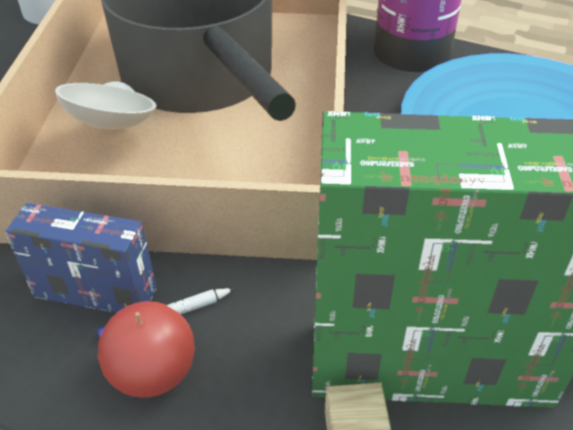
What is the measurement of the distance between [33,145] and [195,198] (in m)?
0.228

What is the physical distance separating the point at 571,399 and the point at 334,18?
527 mm

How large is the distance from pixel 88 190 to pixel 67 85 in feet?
0.471

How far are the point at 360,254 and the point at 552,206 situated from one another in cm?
9.6

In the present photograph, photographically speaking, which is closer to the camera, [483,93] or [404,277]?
[404,277]

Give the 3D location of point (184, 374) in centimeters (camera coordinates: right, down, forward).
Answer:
(-6.7, 10.5, 43.9)

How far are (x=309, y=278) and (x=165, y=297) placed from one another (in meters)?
0.112

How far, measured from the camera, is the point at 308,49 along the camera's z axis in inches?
29.70

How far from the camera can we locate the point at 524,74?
696 mm

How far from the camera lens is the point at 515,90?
689mm

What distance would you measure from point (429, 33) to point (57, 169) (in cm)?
39.7

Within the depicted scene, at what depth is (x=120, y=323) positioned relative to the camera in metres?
0.427

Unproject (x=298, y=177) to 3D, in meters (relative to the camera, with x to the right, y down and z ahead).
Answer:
(0.011, -0.034, 0.602)

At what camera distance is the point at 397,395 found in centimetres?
44.3

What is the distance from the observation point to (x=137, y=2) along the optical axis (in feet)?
2.386

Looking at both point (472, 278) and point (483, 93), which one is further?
point (483, 93)

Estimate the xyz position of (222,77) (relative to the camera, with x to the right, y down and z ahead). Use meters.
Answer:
(-0.062, -0.135, 0.650)

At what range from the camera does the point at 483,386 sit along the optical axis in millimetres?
429

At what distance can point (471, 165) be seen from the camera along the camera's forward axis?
1.054 feet

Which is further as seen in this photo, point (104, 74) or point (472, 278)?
point (104, 74)

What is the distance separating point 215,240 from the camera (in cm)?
53.0
